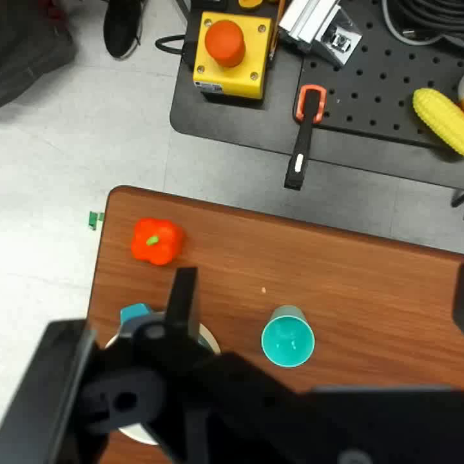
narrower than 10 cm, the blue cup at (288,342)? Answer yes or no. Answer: Yes
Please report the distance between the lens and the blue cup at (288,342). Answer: 17.9 in
